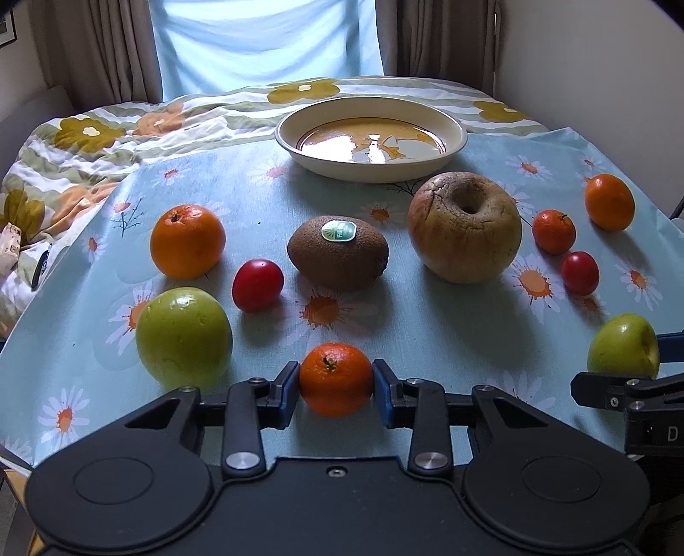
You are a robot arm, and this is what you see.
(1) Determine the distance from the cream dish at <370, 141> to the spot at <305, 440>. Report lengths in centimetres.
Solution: Roughly 30.2 cm.
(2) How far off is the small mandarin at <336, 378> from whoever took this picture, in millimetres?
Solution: It's about 128 mm away.
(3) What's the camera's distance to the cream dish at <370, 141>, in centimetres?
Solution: It's about 32.0 cm away.
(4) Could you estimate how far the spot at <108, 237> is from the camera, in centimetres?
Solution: I'd estimate 26.1 cm.
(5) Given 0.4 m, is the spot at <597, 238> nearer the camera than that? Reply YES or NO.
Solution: YES.
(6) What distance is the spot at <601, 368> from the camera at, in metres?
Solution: I'd say 0.125 m.
